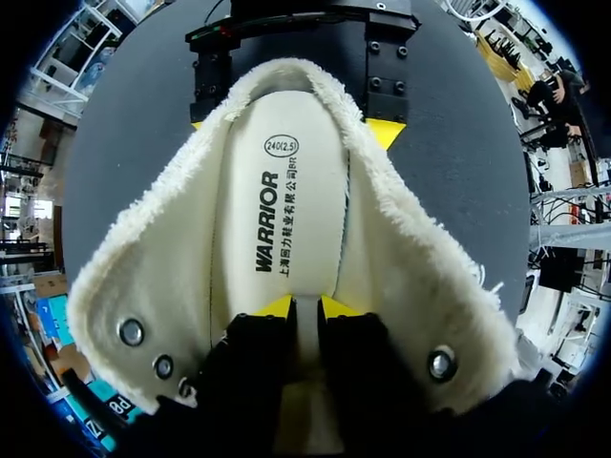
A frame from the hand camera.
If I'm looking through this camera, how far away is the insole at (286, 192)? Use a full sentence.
The insole at (286, 192) has a depth from the camera of 9.4 cm.

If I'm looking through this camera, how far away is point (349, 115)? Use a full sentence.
Point (349, 115) has a depth from the camera of 7.1 cm.

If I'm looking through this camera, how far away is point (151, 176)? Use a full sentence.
Point (151, 176) has a depth from the camera of 12.8 cm.

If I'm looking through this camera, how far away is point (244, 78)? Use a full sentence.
Point (244, 78) has a depth from the camera of 7.5 cm.

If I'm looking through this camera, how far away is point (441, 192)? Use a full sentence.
Point (441, 192) has a depth from the camera of 11.3 cm.

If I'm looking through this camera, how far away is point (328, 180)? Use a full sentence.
Point (328, 180) has a depth from the camera of 9.2 cm.

